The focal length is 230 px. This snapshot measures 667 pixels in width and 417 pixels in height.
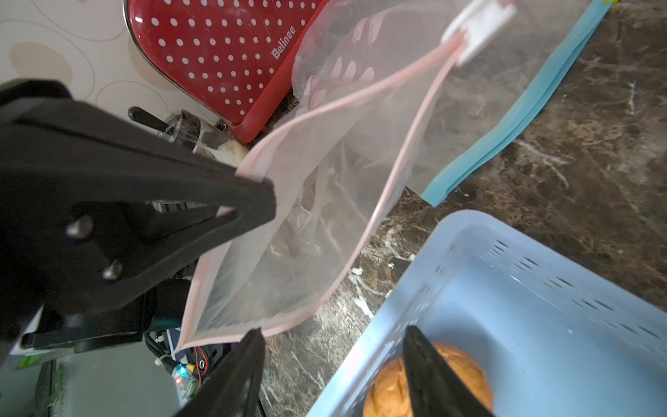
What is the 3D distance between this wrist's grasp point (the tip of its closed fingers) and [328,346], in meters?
0.165

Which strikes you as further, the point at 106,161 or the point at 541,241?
the point at 541,241

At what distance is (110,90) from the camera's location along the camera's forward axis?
0.393 metres

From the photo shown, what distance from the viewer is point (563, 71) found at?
18.8 centimetres

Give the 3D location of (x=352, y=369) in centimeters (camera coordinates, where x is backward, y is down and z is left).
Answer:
(-14.1, 9.2, -1.2)

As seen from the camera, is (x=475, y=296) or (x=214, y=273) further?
(x=475, y=296)

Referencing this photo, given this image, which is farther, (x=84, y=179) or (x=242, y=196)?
(x=242, y=196)

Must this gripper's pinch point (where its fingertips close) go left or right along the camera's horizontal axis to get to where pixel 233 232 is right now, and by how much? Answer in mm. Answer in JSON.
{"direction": "left", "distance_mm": 45}

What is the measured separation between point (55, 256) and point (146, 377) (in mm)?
441

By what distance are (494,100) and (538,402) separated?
21.8 cm

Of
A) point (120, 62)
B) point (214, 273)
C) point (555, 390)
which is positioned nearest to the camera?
point (214, 273)

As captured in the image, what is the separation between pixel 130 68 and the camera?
0.391m

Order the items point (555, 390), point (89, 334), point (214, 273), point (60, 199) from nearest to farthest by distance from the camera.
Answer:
point (60, 199), point (214, 273), point (555, 390), point (89, 334)

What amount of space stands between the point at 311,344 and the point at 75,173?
23.9 cm

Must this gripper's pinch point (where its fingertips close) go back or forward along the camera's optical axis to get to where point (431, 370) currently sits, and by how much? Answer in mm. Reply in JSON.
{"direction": "back", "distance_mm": 25}

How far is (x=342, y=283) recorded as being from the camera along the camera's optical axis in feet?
0.809

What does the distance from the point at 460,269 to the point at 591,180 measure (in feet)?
0.354

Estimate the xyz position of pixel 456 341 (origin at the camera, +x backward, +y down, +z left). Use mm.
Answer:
(-184, 99, -98)

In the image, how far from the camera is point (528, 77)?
202 millimetres

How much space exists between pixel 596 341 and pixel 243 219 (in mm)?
226

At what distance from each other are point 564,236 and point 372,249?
14.7 cm

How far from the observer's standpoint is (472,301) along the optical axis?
18.5 centimetres

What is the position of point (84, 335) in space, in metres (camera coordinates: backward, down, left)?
(-0.233, 0.119, 0.248)

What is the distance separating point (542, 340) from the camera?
6.33 inches

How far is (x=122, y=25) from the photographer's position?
358 mm

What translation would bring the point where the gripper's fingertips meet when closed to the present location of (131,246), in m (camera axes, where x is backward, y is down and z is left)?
(-0.002, -0.035, 0.084)

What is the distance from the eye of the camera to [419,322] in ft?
0.648
